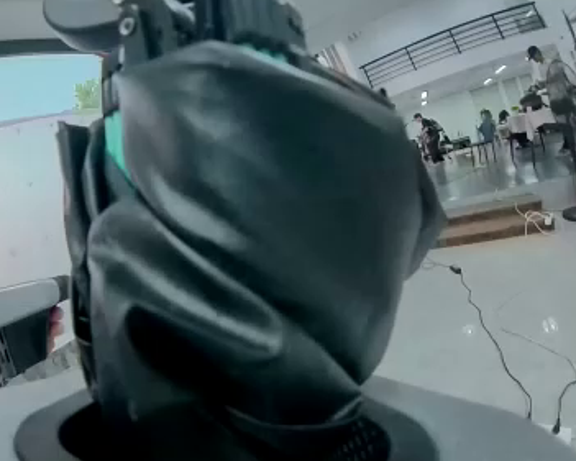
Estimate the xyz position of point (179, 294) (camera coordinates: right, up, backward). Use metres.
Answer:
(-0.026, -0.016, -0.056)

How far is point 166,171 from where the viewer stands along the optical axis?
0.060 meters

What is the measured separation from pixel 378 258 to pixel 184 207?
5.9cm

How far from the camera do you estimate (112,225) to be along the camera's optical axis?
56 millimetres

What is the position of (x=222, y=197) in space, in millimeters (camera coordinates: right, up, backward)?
(-16, 8, -61)

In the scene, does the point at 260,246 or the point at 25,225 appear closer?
the point at 260,246

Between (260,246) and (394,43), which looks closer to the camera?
(260,246)

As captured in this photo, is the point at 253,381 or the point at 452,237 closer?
the point at 253,381

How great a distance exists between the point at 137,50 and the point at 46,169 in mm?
1536

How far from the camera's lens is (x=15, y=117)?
796mm

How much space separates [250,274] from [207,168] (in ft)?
0.098

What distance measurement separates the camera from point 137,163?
0.061m

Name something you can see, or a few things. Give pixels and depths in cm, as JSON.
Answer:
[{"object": "umbrella", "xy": [230, 238], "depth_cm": 6.2}]

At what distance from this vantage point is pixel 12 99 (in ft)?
2.535

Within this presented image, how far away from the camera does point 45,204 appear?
906mm

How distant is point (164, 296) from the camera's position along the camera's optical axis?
0.054m

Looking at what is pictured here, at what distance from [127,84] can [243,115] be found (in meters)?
0.038

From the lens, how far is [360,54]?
16.496 ft
